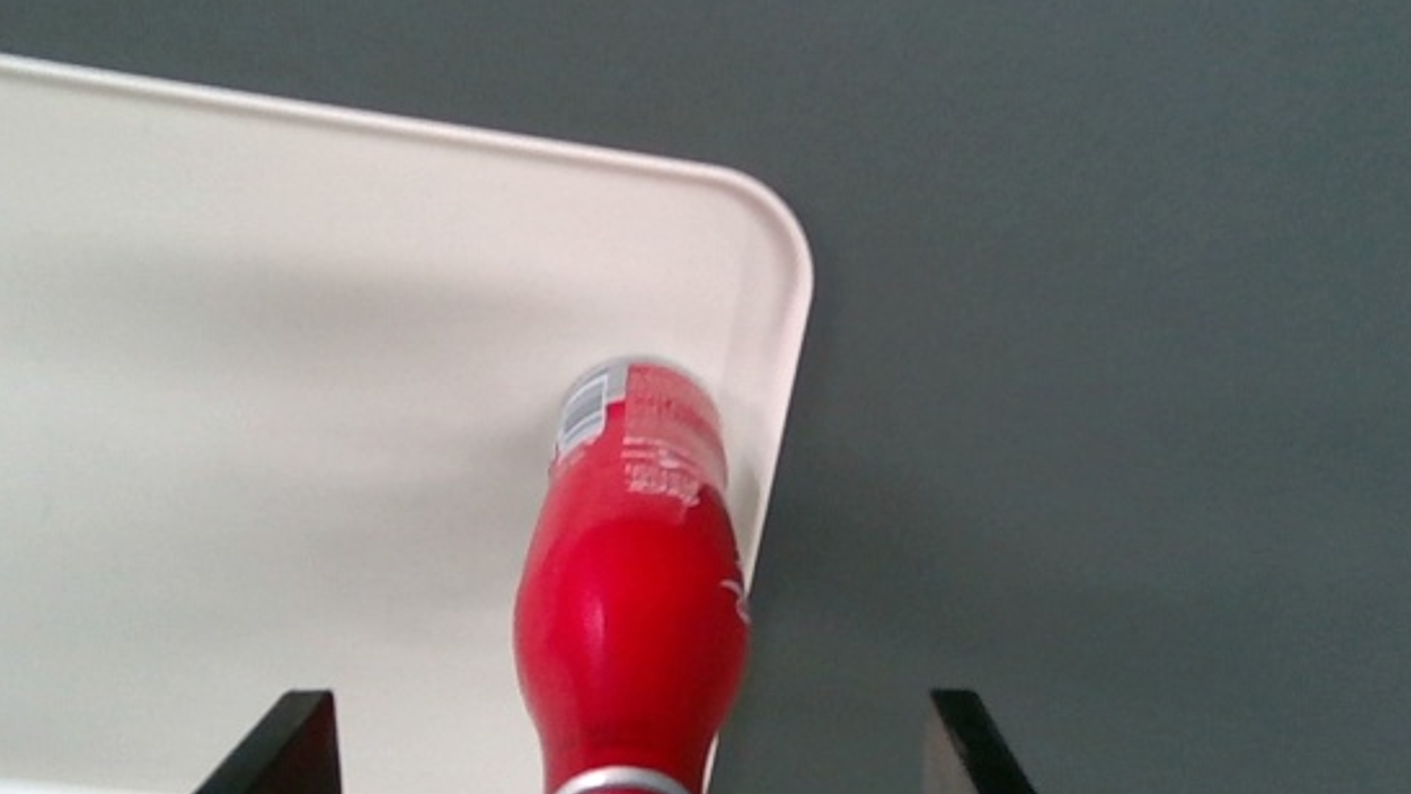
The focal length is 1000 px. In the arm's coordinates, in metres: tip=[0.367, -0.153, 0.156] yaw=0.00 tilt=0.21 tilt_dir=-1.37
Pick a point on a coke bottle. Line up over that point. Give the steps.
Coke bottle: pixel (629, 611)
Where the gripper would land: (625, 535)
Offset right in the picture ~ 0.001 m
Offset up in the picture ~ -0.007 m
Picture right, in the arm's axes = (cos(yaw), sin(yaw)) = (cos(0.00), sin(0.00)) = (1.000, 0.000)
Picture up, in the arm's axes = (-sin(yaw), cos(yaw)) = (0.000, 1.000)
Move = offset right * picture right + offset up * picture up = 0.001 * (1.000, 0.000) + (-0.007) * (0.000, 1.000) = (0.001, -0.007) m
Target = tip + move = (0.367, -0.153) + (0.001, -0.007) = (0.368, -0.160) m
Distance to move = sqrt(0.001**2 + (-0.007)**2) = 0.007 m
Lined up already (within 0.02 m)? 0.007 < 0.02, so yes
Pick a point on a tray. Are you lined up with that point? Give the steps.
Tray: pixel (156, 262)
Where the gripper would land: (625, 535)
Offset right in the picture ~ -0.136 m
Offset up in the picture ~ 0.038 m
Picture right, in the arm's axes = (cos(yaw), sin(yaw)) = (cos(0.00), sin(0.00)) = (1.000, 0.000)
Picture up, in the arm's axes = (-sin(yaw), cos(yaw)) = (0.000, 1.000)
Move = offset right * picture right + offset up * picture up = -0.136 * (1.000, 0.000) + 0.038 * (0.000, 1.000) = (-0.136, 0.038) m
Target = tip + move = (0.367, -0.153) + (-0.136, 0.038) = (0.231, -0.115) m
Distance to move = sqrt((-0.136)**2 + 0.038**2) = 0.141 m
Lined up (within 0.02 m)? 0.141 >= 0.02, so no
